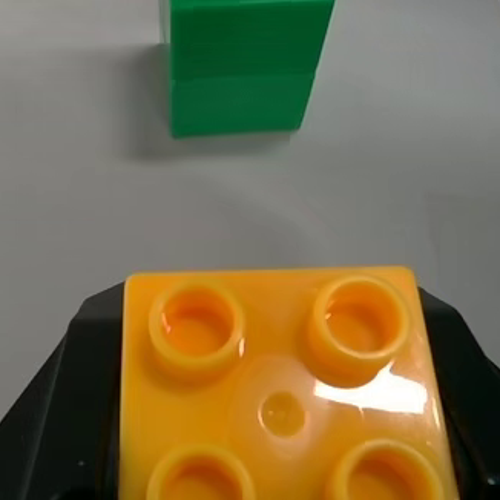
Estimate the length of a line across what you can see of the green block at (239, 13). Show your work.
Physical size ≈ 3.1 cm
Edge pixels: (169, 18), (332, 8)
Size in pixels = √((332 − 169)² + (18 − 8)²) = 163 px
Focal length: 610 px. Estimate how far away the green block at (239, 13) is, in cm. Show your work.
Distance from the camera = focal length × physical size / size in pixels = 610 × 3.1 / 163 = 11.6 cm
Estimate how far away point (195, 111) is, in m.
0.134
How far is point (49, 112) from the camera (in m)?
0.143
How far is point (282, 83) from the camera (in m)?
0.129
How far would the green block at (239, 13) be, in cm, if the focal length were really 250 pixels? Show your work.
Distance from the camera = focal length × physical size / size in pixels = 250 × 3.1 / 163 = 4.8 cm
